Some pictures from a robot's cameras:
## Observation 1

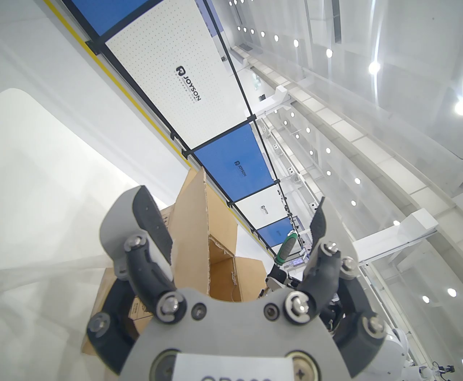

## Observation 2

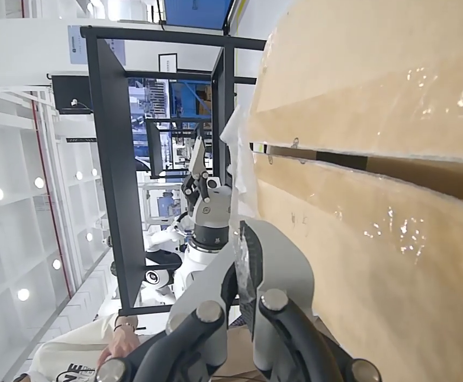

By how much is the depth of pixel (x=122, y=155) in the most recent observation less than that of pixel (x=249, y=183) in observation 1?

7.8 ft

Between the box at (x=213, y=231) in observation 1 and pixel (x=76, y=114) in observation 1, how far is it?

approx. 4.4 ft

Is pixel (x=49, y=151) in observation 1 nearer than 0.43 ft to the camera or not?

no

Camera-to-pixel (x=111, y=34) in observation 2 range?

approx. 2.1 ft

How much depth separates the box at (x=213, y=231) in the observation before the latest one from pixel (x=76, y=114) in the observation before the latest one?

approx. 2.0 ft

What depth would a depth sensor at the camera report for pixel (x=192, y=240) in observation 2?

approx. 1.3 ft

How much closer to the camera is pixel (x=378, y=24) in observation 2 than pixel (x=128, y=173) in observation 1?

4.0 ft

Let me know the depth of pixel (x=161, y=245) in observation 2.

approx. 5.3 ft

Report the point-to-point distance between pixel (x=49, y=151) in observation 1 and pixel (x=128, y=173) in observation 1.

approx. 3.7 ft

